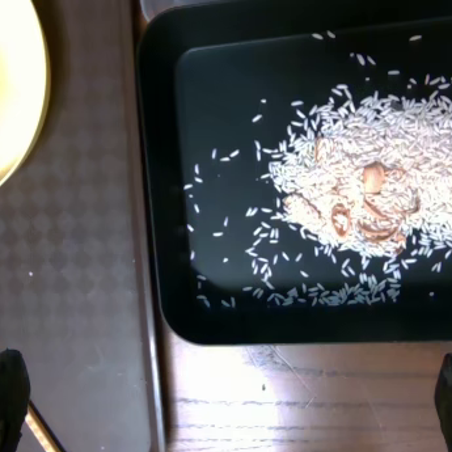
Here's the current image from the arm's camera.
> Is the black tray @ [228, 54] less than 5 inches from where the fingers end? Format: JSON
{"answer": false}
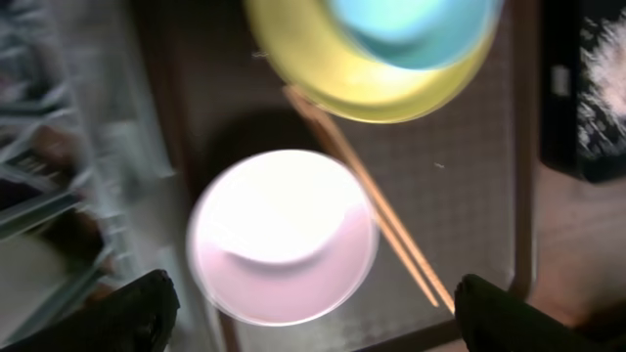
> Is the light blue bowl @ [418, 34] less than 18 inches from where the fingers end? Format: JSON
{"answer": true}
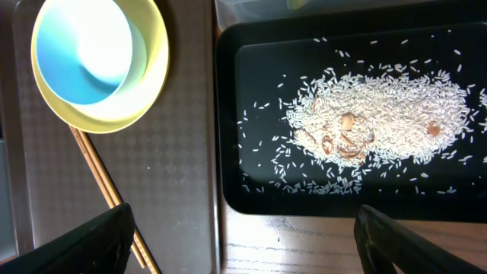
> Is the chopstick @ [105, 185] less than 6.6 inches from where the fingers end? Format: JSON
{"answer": false}
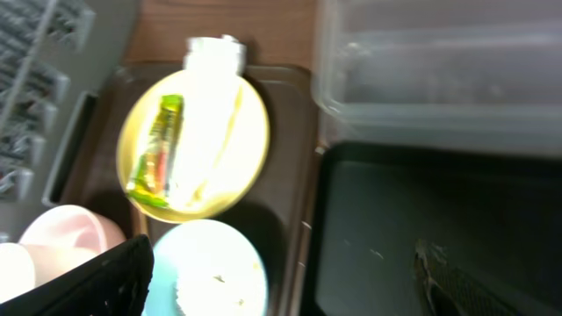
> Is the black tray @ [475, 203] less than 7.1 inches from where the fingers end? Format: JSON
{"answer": false}
